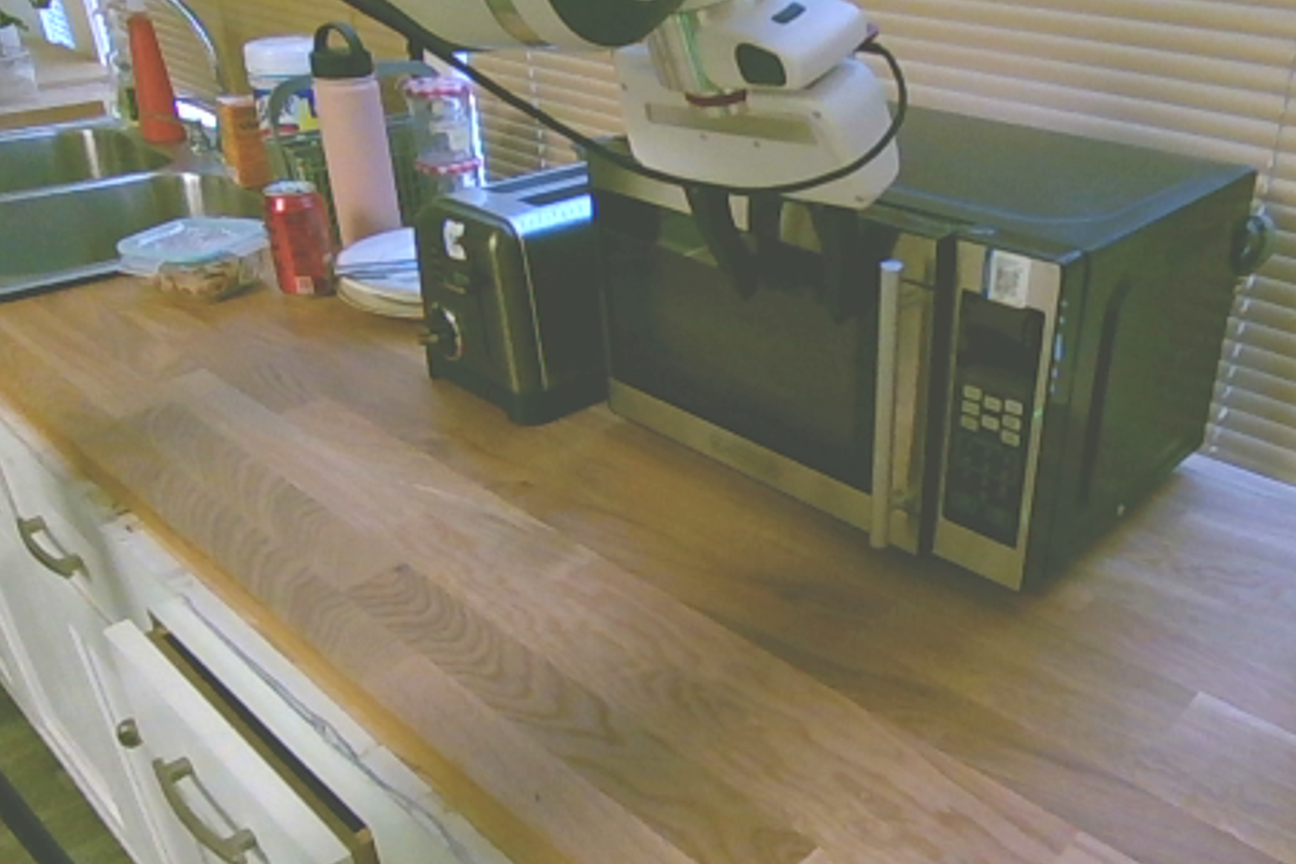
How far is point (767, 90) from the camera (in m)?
0.627
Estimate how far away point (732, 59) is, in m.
0.616
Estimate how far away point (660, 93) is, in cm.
70.2
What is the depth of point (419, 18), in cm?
59.2
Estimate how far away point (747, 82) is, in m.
0.622
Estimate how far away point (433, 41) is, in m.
0.614
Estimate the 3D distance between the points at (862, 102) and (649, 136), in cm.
17.5
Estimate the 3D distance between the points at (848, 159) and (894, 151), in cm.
3.4
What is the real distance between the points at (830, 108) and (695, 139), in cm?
12.8
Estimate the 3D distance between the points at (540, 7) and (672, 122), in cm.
18.8
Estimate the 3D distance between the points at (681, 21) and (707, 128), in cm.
8.8
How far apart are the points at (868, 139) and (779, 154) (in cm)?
6.3
